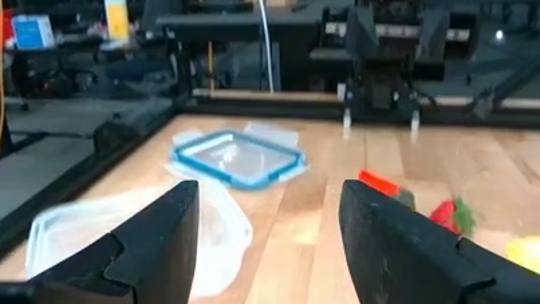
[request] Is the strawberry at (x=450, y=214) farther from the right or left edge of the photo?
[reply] left
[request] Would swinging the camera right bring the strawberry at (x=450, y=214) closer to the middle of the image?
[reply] yes
